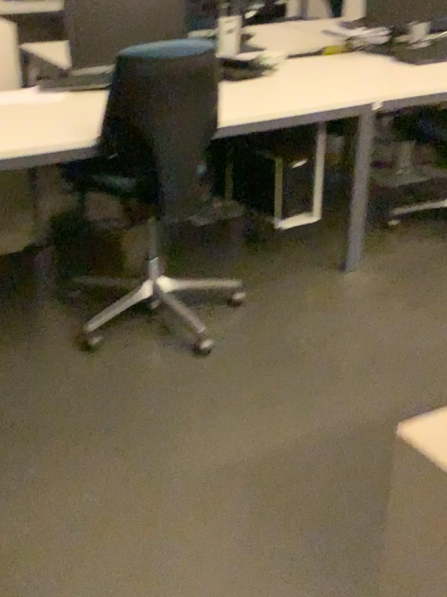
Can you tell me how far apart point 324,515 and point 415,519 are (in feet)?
4.44

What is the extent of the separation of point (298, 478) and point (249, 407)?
35 cm

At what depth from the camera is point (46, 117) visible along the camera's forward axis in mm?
2775

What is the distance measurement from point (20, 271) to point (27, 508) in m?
1.46

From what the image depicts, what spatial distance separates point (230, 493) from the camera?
2119mm

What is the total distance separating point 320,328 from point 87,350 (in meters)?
0.83

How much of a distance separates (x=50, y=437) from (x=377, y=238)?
6.37ft

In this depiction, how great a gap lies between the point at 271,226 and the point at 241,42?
0.94m

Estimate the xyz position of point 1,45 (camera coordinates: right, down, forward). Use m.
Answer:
(-0.89, -1.01, 3.12)

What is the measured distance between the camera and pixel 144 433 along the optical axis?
2343mm

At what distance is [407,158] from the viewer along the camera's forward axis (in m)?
4.33

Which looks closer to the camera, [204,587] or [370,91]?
[204,587]

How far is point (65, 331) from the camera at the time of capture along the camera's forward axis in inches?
113

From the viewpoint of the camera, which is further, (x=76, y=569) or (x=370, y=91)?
(x=370, y=91)

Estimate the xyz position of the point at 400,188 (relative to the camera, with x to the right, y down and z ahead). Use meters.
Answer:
(0.90, -0.56, 4.11)

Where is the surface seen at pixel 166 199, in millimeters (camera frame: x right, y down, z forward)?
(-184, -319, 2586)

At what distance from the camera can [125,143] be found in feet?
8.50

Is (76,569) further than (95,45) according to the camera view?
No

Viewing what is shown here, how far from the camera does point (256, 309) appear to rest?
304 centimetres

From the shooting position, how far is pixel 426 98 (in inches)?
125

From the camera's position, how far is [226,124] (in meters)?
2.81
